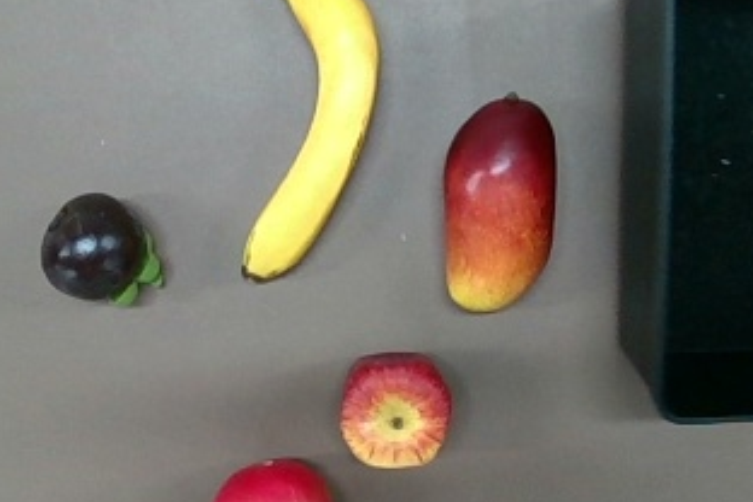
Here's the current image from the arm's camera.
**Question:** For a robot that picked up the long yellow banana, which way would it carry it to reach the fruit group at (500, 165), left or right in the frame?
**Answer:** Right

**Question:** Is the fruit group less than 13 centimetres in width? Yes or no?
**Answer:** Yes

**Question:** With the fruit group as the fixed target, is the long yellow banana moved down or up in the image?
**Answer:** Down

